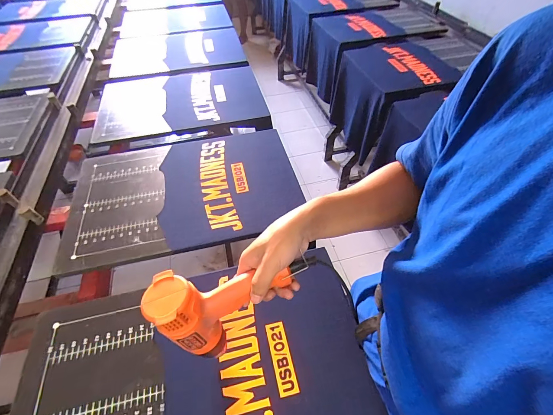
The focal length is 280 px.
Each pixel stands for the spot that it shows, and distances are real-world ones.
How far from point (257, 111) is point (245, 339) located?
2.759 feet

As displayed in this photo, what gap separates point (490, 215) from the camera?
0.778ft

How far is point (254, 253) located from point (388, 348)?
221mm

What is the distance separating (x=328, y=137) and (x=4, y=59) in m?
1.906

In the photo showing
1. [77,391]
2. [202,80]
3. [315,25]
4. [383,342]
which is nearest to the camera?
[383,342]

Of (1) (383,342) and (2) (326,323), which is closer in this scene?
(1) (383,342)

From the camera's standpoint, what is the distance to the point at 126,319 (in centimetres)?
56.0

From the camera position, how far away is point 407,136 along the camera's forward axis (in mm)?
1248

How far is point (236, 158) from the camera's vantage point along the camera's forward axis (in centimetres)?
87.2

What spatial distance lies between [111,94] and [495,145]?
1.409 meters

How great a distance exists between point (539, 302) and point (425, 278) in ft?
0.367

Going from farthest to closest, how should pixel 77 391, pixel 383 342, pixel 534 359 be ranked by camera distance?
pixel 77 391, pixel 383 342, pixel 534 359

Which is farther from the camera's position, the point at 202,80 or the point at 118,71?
the point at 118,71

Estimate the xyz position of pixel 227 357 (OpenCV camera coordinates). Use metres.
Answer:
(-0.088, 0.268, 0.509)

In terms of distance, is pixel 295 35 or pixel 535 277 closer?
pixel 535 277

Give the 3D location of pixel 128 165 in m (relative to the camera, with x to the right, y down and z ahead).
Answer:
(-0.447, -0.128, 0.860)

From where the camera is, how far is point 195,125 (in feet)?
3.241

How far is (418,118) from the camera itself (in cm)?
118.6

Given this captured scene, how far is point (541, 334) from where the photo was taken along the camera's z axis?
0.666 feet

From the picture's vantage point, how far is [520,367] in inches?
8.52

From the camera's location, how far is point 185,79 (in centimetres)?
116.5

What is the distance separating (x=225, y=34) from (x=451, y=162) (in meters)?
1.718

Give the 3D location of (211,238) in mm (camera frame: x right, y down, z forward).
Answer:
(-154, 72, 675)
